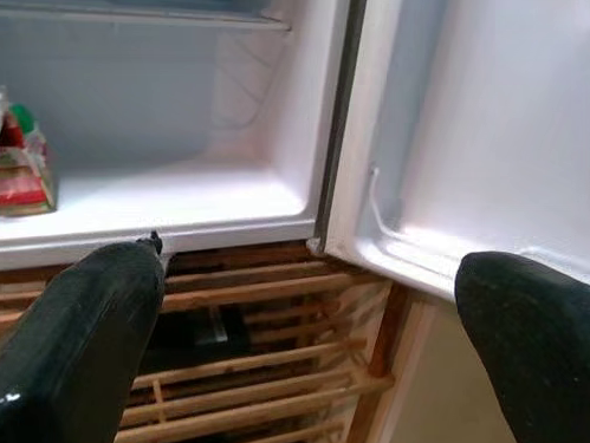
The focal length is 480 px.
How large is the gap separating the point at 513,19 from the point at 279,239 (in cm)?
30.1

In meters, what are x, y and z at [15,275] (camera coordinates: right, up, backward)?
(-0.262, -0.051, -0.436)

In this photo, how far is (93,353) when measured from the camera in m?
0.06

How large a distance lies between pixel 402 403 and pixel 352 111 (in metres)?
0.41

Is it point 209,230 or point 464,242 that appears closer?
point 464,242

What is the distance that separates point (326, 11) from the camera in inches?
18.17

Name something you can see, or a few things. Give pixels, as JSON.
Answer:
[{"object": "small clear packet", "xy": [12, 165]}]

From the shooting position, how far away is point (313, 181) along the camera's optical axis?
52.1 centimetres

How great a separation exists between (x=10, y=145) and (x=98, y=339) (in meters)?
0.44

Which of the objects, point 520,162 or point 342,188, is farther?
point 342,188

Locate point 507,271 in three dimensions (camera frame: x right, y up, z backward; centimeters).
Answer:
(3.7, -0.9, -8.5)

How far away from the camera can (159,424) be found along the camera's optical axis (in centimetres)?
53.1

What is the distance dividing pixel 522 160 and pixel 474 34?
3.97 inches

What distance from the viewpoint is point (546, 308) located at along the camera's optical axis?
0.07 metres

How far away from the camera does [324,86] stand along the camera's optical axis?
1.558 feet

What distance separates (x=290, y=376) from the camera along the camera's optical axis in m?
0.67

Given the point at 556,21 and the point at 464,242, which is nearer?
the point at 556,21

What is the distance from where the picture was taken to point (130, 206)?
1.647 feet
